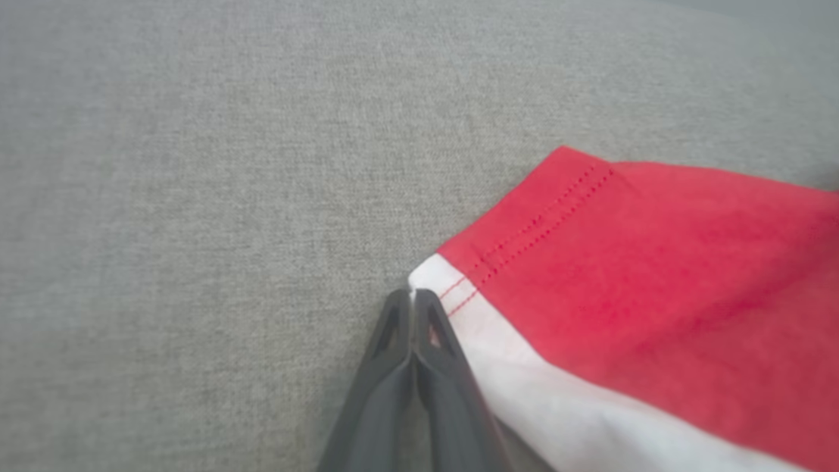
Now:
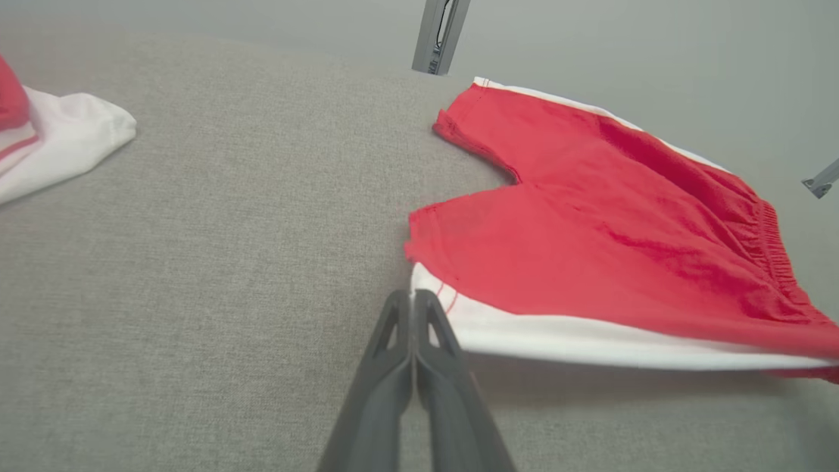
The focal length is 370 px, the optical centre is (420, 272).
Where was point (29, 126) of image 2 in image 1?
out of view
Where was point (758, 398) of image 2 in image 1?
out of view
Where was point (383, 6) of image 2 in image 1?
out of view
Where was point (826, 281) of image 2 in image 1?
out of view
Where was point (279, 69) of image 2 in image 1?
[139, 44]
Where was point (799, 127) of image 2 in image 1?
out of view
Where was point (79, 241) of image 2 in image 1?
out of view
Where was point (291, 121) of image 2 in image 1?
[192, 273]
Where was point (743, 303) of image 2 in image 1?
out of view
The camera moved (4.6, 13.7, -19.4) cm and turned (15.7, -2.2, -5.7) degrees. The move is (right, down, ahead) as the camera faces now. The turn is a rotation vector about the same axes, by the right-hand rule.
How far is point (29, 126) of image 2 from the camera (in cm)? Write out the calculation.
Match in image 1: out of view, so can't triangulate
Estimated depth ≈ 19.8 cm
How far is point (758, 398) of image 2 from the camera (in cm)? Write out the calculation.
Match in image 1: out of view, so can't triangulate
Estimated depth ≈ 24.2 cm
